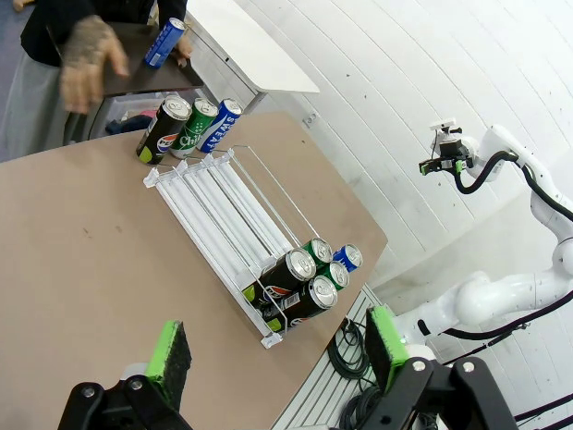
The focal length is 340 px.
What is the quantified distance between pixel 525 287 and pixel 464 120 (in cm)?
124.8

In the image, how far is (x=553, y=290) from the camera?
0.668m

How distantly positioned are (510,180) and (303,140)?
4.367 ft

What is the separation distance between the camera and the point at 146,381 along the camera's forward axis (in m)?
0.104

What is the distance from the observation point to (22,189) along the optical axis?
0.403 metres

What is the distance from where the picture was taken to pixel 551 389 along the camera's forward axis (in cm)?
169.2

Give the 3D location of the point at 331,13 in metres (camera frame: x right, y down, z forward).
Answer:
(0.283, -1.270, 1.839)

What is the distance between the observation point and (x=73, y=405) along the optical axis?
0.279ft

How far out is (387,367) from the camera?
113 millimetres

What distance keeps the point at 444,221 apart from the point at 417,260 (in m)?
0.330

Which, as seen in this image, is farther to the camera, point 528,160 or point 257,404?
point 528,160

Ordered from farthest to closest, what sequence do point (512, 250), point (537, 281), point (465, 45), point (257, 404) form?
point (512, 250) → point (465, 45) → point (537, 281) → point (257, 404)

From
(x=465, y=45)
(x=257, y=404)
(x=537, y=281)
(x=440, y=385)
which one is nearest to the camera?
(x=440, y=385)

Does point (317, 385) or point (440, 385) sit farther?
point (317, 385)

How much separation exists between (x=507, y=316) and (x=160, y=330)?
2.209 meters

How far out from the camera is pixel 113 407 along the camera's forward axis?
94 mm

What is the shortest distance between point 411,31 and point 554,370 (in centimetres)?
248.7

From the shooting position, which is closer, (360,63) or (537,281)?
(537,281)

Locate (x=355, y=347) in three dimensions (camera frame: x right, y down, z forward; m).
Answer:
(0.205, 0.393, 0.932)

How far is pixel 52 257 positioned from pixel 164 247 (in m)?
0.194

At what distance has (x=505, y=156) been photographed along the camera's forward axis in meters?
0.749

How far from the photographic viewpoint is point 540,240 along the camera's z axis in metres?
1.601

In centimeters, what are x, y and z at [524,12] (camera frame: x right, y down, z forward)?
(133.7, -114.1, 127.9)
